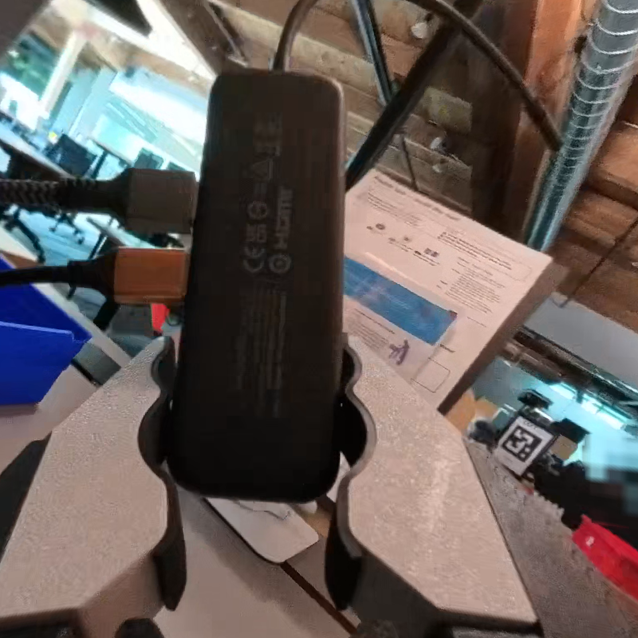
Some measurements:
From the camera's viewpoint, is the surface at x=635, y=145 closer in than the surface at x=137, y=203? Nope
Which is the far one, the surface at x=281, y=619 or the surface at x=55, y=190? surface at x=281, y=619
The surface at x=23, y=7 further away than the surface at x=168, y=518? Yep
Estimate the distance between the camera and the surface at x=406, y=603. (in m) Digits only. 0.062
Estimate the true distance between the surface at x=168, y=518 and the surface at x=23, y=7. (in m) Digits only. 0.207
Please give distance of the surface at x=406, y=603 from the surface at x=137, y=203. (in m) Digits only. 0.106
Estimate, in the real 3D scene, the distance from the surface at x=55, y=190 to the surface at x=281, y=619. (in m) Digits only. 0.443
